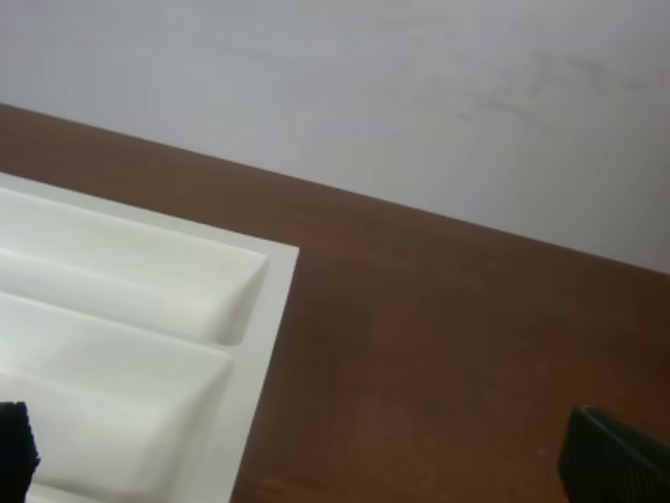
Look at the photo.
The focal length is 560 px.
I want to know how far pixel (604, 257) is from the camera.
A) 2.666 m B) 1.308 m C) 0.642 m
C)
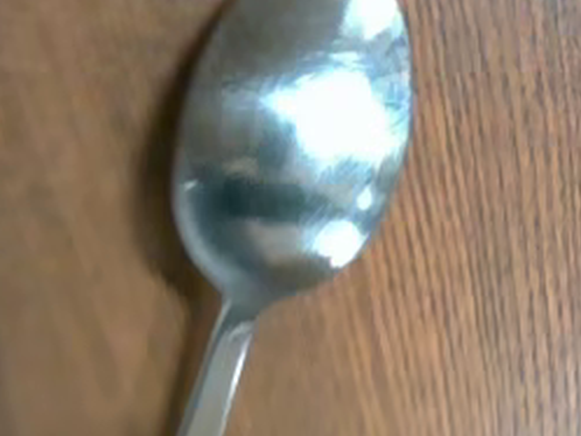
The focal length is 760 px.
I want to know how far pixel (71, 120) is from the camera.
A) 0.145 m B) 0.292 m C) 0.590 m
A)
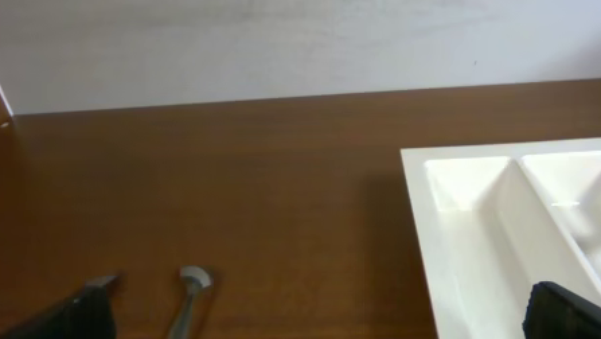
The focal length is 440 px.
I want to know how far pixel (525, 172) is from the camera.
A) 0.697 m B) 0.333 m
B)
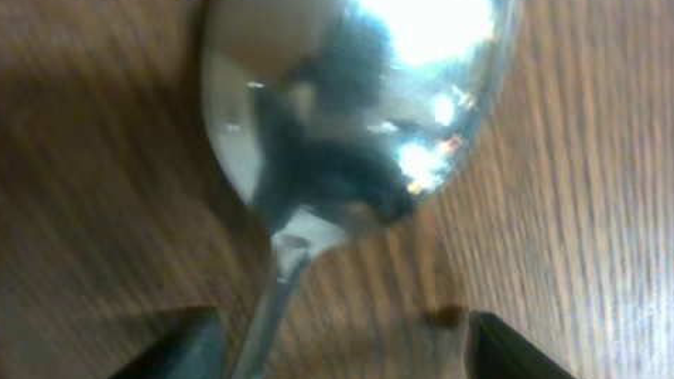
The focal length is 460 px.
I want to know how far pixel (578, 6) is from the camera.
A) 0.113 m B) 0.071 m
B)
